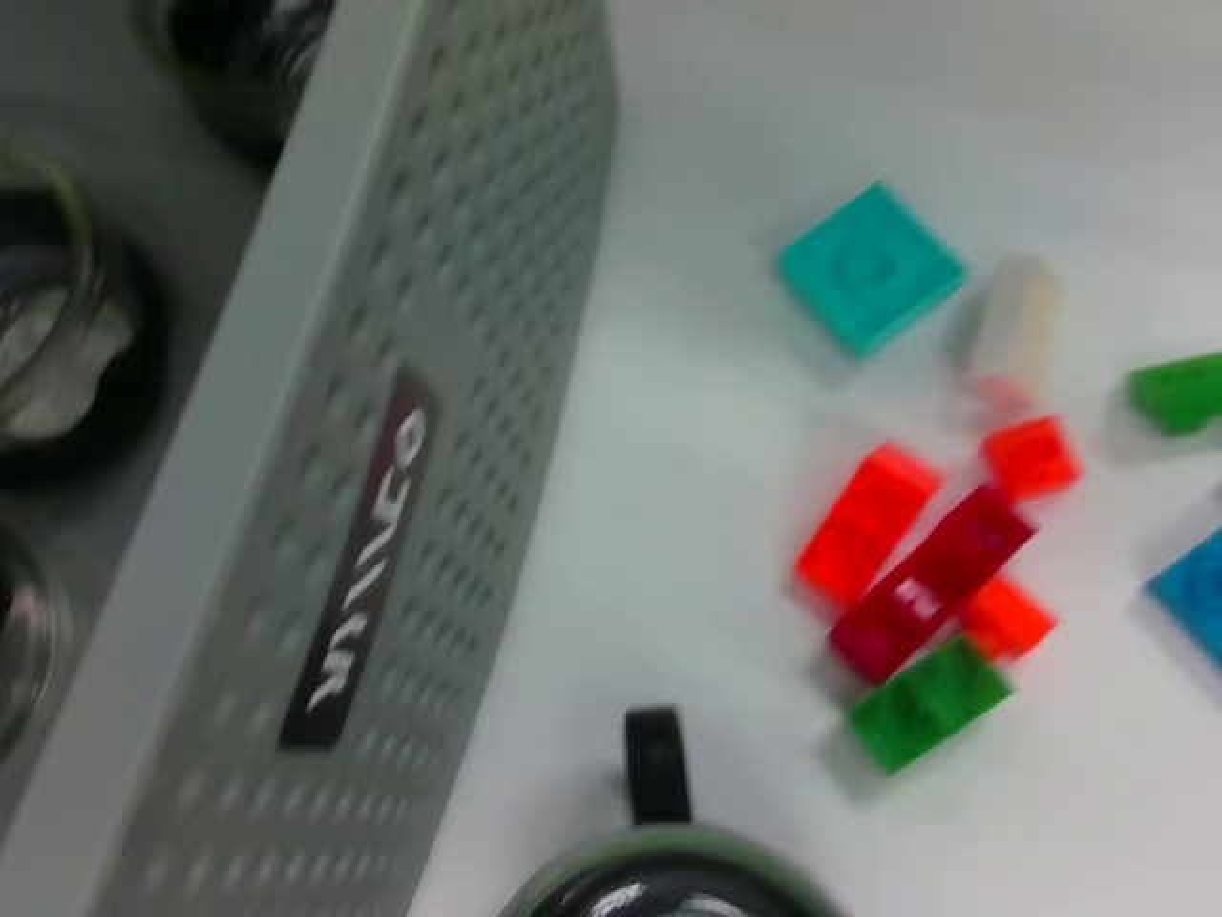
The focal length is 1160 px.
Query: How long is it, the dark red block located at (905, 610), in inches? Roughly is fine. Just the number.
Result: 2
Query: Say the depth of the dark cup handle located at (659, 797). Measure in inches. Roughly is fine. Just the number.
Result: 9
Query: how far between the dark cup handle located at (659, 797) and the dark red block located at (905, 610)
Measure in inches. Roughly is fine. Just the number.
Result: 3
